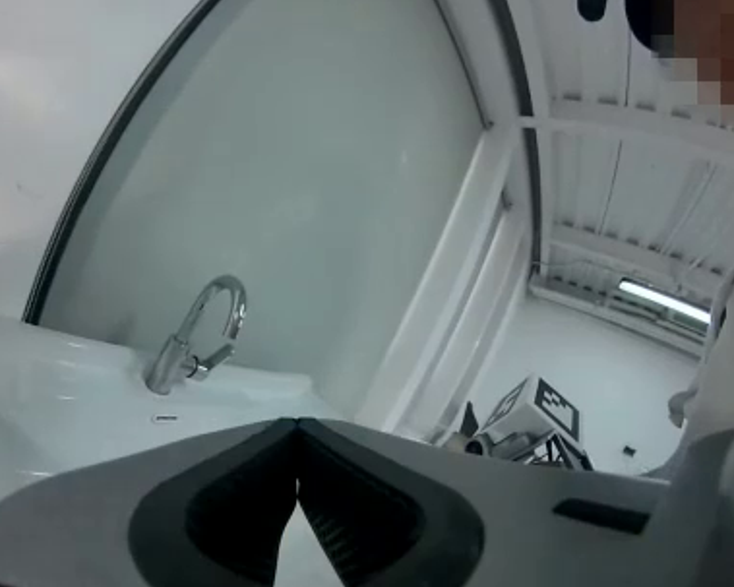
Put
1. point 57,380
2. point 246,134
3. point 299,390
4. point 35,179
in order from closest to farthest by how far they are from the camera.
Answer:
1. point 35,179
2. point 57,380
3. point 246,134
4. point 299,390

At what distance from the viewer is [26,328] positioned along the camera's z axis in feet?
0.816

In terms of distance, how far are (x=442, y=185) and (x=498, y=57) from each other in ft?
2.467

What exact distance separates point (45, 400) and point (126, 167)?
449 millimetres

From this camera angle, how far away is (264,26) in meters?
0.526

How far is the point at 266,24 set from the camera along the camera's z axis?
1.731 ft

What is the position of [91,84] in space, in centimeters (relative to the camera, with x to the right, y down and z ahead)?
(-36.5, -29.8, 23.2)

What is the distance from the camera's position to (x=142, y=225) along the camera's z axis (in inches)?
18.84

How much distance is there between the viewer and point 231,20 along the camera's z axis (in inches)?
18.20

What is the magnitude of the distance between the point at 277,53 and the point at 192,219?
0.484 meters

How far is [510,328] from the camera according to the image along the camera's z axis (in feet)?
12.732

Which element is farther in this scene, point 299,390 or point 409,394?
point 409,394

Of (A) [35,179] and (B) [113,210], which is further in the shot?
(B) [113,210]

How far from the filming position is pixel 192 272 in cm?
60.4

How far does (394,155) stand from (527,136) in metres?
1.418

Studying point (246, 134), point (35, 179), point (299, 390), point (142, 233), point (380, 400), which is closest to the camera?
point (35, 179)

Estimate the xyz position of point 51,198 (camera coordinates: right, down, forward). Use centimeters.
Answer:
(-42.8, -13.2, 24.3)

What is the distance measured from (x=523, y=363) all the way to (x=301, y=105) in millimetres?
4008

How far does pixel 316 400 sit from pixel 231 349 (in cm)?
42.4

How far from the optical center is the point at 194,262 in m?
0.602

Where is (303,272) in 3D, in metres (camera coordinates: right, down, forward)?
(-0.199, -0.067, 0.902)

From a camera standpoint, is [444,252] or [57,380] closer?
[57,380]

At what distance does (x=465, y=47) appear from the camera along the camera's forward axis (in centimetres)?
124.6
